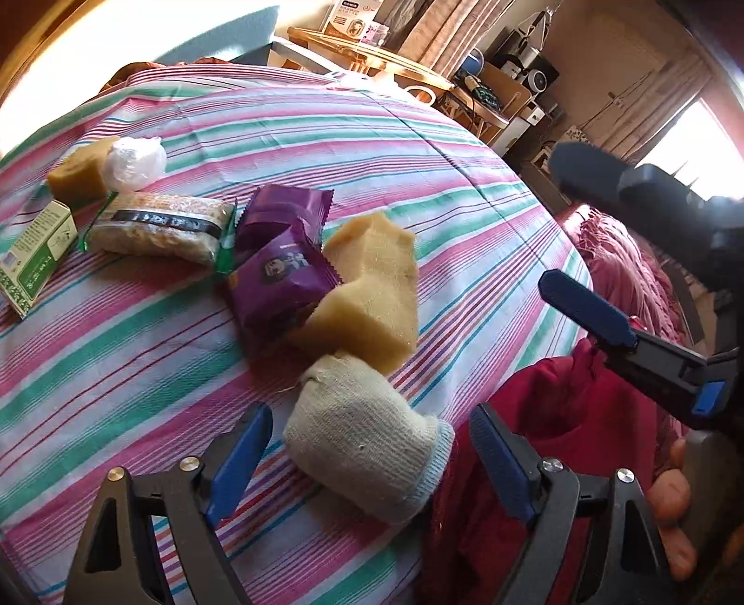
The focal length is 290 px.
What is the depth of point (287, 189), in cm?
16.1
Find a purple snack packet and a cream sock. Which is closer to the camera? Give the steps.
Purple snack packet: at (282, 282), depth ≈ 12.6 cm
Cream sock: at (352, 433), depth ≈ 10.3 cm
Compare the depths: 10.3 < 12.6
Answer: cream sock
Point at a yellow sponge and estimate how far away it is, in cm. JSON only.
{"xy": [368, 318], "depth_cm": 12.1}
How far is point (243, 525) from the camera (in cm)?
10.0
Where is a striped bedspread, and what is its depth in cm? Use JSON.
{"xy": [128, 368], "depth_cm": 10.8}
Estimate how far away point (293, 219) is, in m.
0.154
